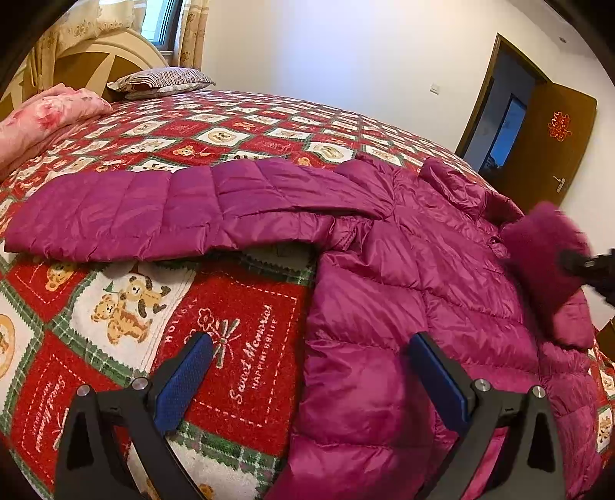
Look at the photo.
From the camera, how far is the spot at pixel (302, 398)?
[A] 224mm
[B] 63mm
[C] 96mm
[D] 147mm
[C] 96mm
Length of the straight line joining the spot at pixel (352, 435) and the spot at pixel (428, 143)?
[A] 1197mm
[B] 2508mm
[A] 1197mm
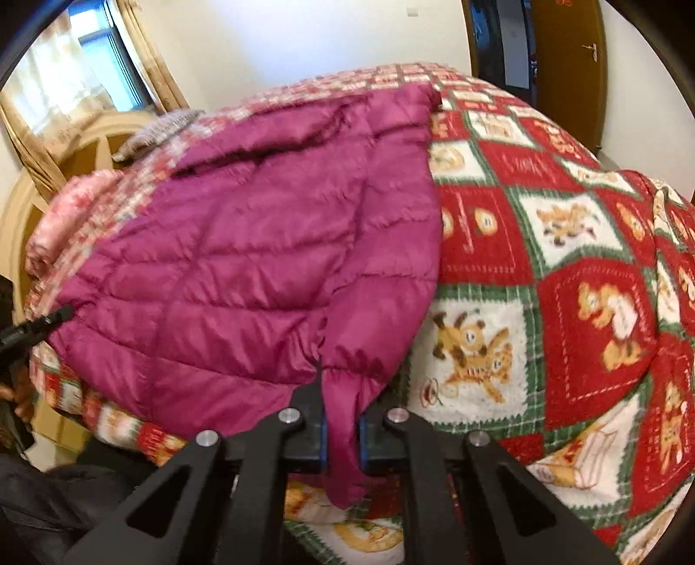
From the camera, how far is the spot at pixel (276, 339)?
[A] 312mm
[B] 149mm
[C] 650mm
[B] 149mm
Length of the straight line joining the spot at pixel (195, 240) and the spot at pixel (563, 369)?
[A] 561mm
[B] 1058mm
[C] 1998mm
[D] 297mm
[D] 297mm
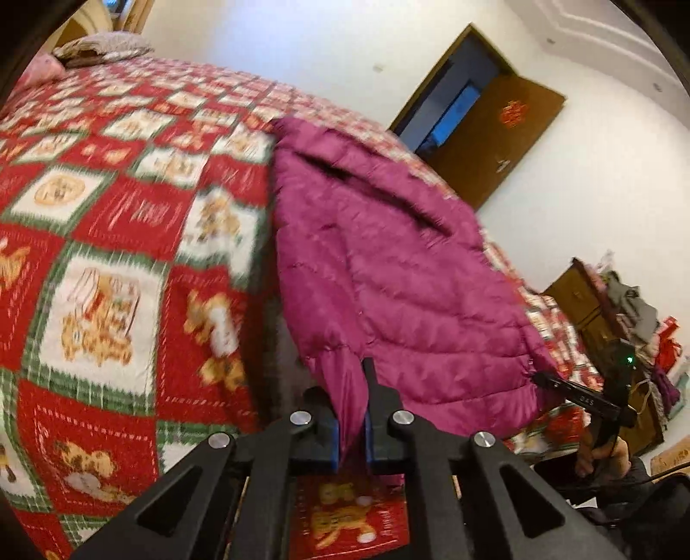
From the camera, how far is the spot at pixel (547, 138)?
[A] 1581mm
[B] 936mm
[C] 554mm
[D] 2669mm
[A] 1581mm
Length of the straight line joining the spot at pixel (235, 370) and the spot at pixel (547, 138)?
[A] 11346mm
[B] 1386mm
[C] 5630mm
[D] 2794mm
[D] 2794mm
